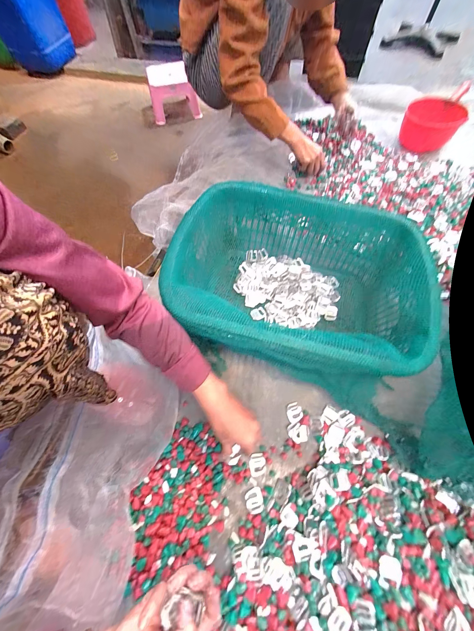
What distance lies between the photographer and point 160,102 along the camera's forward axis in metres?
1.284

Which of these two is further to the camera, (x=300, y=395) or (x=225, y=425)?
(x=300, y=395)

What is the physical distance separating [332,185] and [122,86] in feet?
5.050

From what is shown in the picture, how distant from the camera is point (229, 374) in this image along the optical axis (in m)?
0.512

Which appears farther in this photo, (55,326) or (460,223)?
(460,223)

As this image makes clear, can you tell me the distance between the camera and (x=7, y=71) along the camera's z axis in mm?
1637

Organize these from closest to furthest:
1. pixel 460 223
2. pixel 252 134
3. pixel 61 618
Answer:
pixel 61 618, pixel 460 223, pixel 252 134

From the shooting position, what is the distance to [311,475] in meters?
0.418

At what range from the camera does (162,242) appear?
2.267 ft

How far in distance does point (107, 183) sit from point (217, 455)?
3.732 feet

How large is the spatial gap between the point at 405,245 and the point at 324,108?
93.8 centimetres

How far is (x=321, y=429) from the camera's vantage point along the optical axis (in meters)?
0.459

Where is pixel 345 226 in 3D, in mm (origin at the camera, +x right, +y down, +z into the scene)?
(245, -202, 550)

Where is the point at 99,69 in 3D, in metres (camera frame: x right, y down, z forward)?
(-0.878, -1.573, 1.555)

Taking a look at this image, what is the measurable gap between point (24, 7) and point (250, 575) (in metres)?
2.589

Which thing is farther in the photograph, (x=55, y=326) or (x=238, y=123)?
(x=238, y=123)

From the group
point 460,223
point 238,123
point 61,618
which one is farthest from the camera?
point 238,123

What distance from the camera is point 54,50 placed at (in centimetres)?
150.3

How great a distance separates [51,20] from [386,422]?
252.1 cm

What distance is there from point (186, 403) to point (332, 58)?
1231 millimetres

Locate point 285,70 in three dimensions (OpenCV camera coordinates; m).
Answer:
(0.201, -1.024, 1.019)

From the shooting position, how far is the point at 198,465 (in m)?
0.433

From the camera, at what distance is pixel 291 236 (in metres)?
0.585
